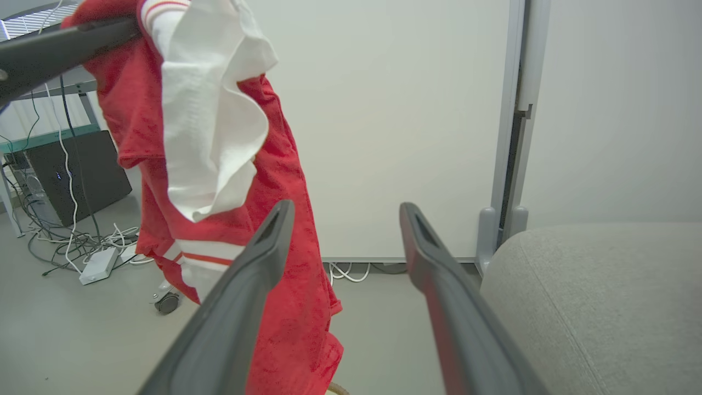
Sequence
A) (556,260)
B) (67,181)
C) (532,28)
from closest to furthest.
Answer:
(556,260) < (532,28) < (67,181)

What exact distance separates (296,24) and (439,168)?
0.483 m

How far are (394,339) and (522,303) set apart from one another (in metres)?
0.396

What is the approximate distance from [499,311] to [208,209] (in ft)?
1.371

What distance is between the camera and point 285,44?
0.623 m

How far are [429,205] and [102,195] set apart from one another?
2.049m

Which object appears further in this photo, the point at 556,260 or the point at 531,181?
the point at 531,181

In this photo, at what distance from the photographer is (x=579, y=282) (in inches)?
12.05

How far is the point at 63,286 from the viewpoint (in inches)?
38.87

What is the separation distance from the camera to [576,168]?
63.4 centimetres

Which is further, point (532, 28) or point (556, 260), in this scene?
point (532, 28)

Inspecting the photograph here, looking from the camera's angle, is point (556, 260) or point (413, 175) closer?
point (556, 260)

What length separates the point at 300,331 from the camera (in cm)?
20.4

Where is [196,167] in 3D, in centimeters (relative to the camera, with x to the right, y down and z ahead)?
(-6.7, -1.2, 11.6)

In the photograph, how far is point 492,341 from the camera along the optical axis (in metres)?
0.056

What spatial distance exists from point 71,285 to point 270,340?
132.0 cm

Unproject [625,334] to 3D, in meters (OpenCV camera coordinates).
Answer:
(0.259, 0.130, 0.235)

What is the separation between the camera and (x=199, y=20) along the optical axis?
4.04 inches

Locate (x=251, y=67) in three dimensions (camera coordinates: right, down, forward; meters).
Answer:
(-0.043, -0.057, 0.118)

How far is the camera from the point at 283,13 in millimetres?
596

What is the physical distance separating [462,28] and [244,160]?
62.4 centimetres

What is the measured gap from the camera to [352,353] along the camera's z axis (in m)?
0.632

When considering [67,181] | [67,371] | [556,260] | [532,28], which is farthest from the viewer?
[67,181]
